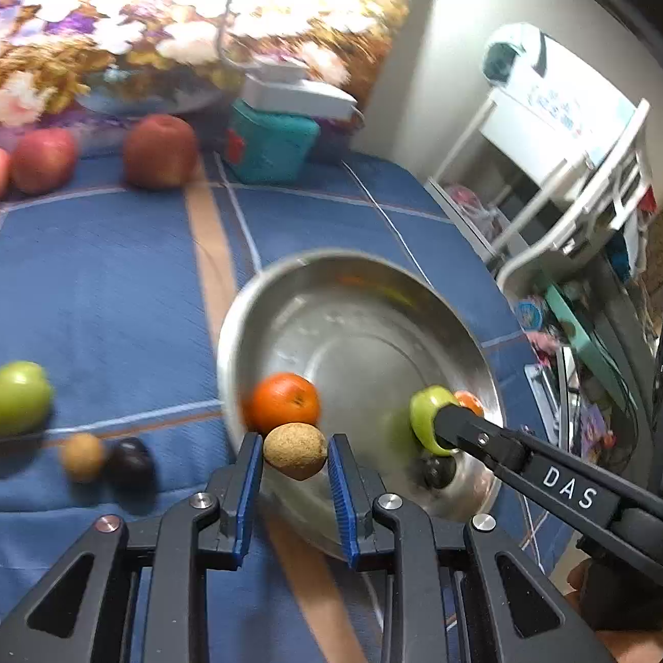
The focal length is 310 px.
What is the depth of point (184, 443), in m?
0.17
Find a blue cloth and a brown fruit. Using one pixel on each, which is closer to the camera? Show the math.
Blue cloth: at (83, 281), depth ≈ 18.3 cm
Brown fruit: at (296, 450), depth ≈ 11.6 cm
Compare the depths: 11.6 < 18.3
Closer to the camera: brown fruit
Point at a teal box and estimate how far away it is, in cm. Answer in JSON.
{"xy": [267, 148], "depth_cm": 26.4}
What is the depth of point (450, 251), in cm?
38.7
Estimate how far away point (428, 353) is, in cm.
26.6
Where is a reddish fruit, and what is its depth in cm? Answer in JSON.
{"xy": [159, 153], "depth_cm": 21.4}
